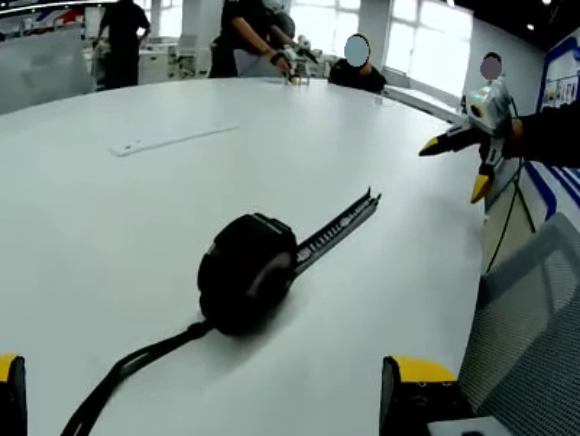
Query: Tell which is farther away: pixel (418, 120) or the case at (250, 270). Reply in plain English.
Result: Depth comparison of pixel (418, 120) and the case at (250, 270): the farther is pixel (418, 120).
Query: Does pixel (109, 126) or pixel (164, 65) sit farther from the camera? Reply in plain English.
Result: Between pixel (164, 65) and pixel (109, 126), the one that lies farther from the camera is pixel (164, 65).
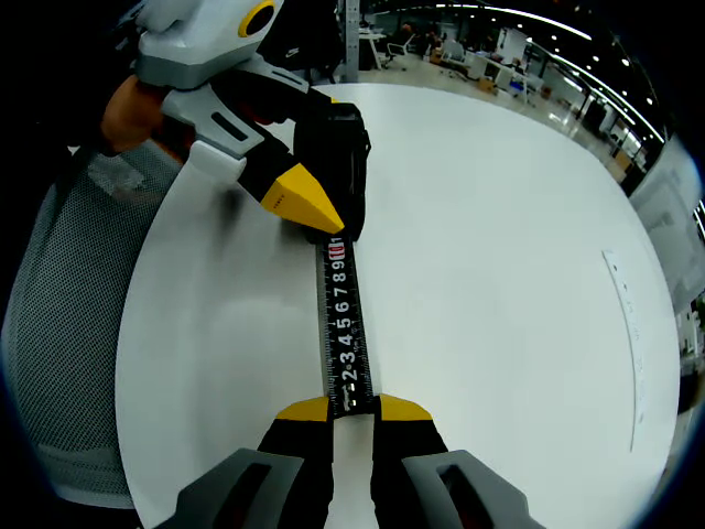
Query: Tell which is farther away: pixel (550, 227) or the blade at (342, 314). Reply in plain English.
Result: Depth comparison of pixel (550, 227) and the blade at (342, 314): the farther is pixel (550, 227).
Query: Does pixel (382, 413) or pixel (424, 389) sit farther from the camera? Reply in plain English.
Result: Between pixel (424, 389) and pixel (382, 413), the one that lies farther from the camera is pixel (424, 389).
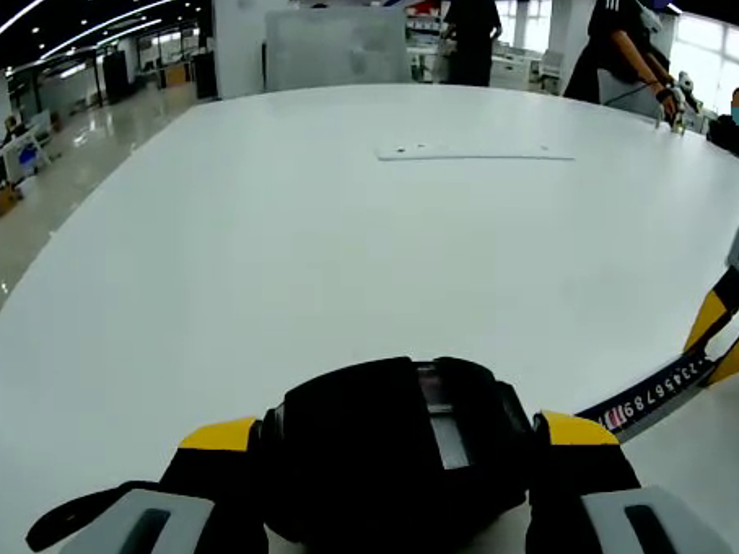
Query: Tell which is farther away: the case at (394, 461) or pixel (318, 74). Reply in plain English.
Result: Depth comparison of the case at (394, 461) and pixel (318, 74): the farther is pixel (318, 74).
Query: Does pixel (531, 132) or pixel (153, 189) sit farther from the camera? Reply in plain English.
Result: Between pixel (153, 189) and pixel (531, 132), the one that lies farther from the camera is pixel (531, 132).
